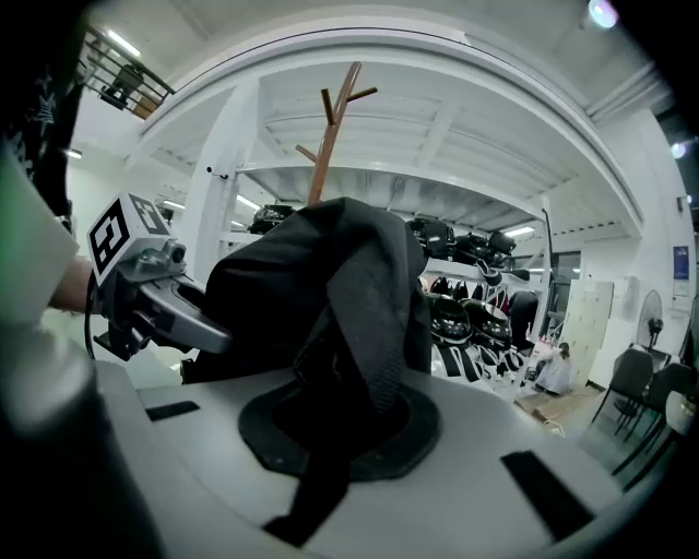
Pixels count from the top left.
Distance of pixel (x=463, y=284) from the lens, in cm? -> Depth: 129.3cm.
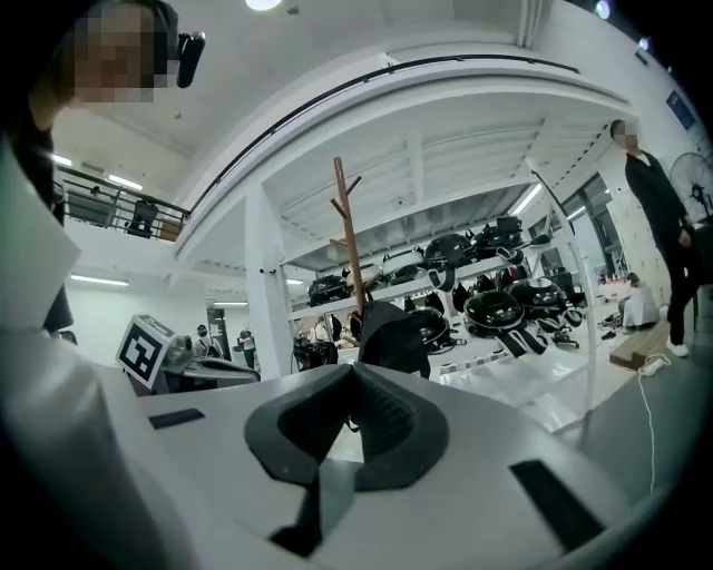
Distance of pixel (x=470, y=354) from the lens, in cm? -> Depth: 74.8cm.
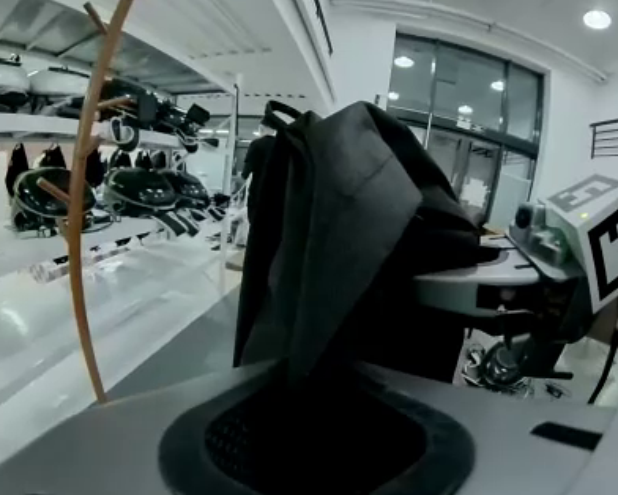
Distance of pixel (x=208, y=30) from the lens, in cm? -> Depth: 204.5cm.
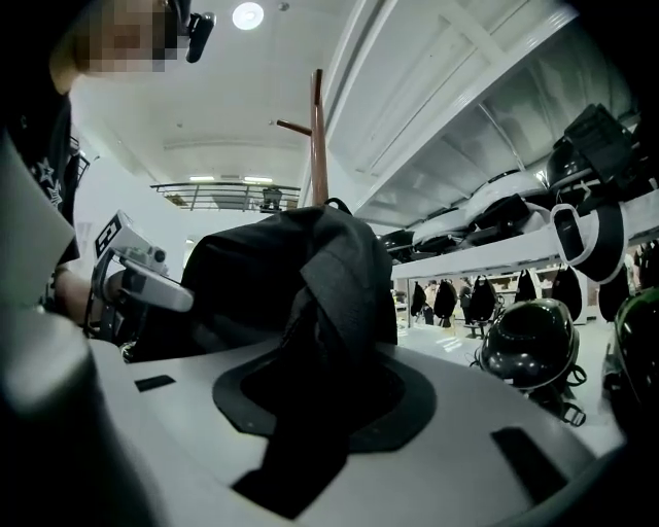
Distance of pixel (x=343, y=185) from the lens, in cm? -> Depth: 129.0cm.
